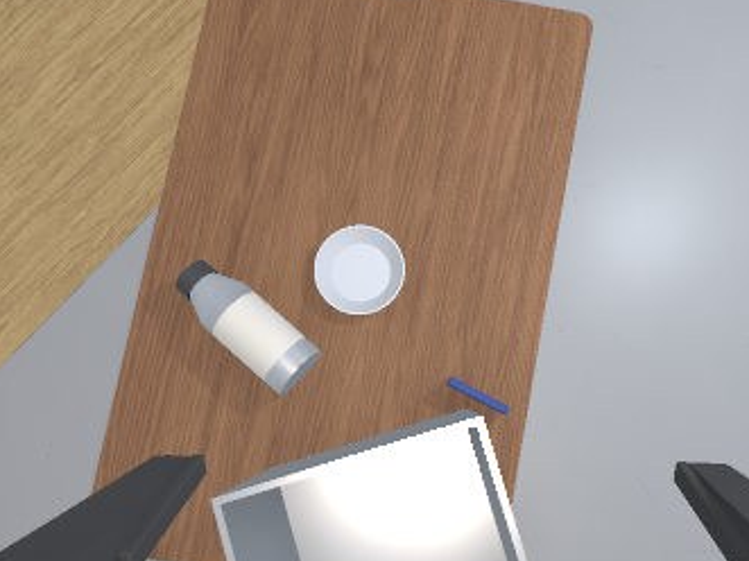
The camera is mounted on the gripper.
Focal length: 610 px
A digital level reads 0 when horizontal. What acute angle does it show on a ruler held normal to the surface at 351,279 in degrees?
roughly 90 deg
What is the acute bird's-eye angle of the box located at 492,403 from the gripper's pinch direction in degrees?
roughly 27 deg
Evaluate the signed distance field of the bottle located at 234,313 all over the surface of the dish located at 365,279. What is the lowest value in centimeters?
roughly 3.2 cm
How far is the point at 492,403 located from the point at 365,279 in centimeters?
roughly 14.1 cm
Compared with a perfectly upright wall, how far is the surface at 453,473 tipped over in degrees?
roughly 90 deg
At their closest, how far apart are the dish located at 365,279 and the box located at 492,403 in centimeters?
roughly 7.4 cm
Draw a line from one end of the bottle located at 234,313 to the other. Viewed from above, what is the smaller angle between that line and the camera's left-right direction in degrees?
roughly 42 deg
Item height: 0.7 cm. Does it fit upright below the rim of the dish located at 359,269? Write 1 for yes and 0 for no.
1
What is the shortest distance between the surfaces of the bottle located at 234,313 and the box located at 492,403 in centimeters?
roughly 9.9 cm
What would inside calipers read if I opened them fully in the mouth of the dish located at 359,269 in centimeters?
roughly 6.8 cm
